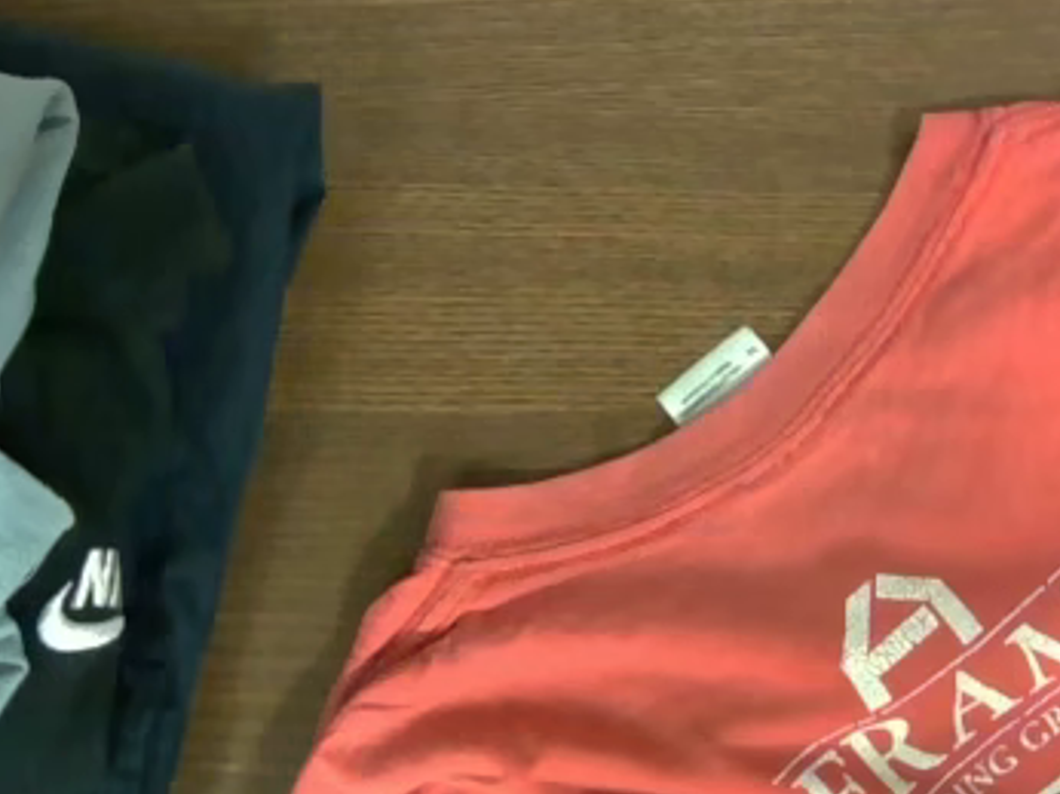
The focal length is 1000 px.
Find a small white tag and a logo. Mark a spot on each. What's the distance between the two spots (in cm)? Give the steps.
Small white tag: at (703, 387), depth ≈ 28.4 cm
Logo: at (71, 636), depth ≈ 23.6 cm
Offset across the image ≈ 17.0 cm
Depth offset = 28.4 − 23.6 = 4.8 cm
Straight-line distance = √(offset across the image² + depth offset²) = √(17.0² + 4.8²) = 17.7 cm
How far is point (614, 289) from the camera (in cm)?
28.5
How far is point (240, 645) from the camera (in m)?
0.280
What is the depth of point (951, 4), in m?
0.288
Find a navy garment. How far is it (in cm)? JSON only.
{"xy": [84, 746], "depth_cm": 24.1}
